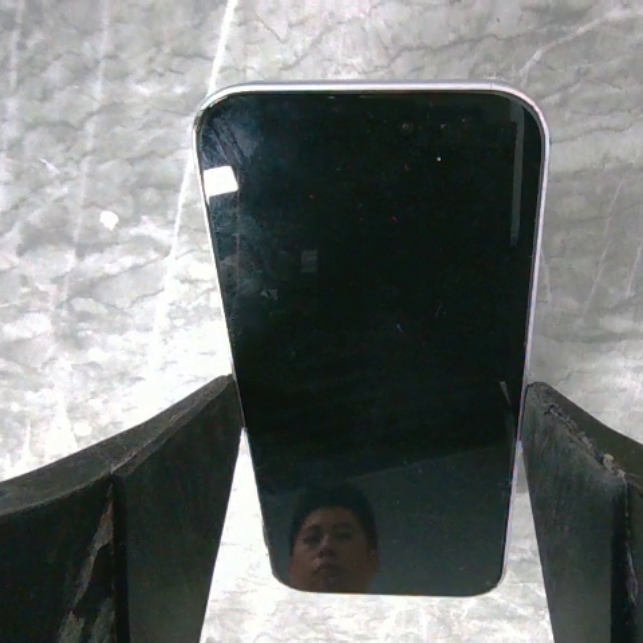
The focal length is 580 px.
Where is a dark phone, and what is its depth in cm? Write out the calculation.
Location: (375, 224)
Opposite edges: (231, 342), (527, 342)
Apparent size = 527 - 231 = 296 px
Actual size ≈ 6.9 cm
Distance from the camera = focal length · actual size / apparent size = 580 · 6.9 / 296 = 13.5 cm
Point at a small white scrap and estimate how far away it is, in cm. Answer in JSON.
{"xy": [219, 180], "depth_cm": 12.1}
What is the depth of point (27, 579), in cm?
6.3
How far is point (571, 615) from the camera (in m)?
0.104
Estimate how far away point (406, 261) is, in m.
0.127
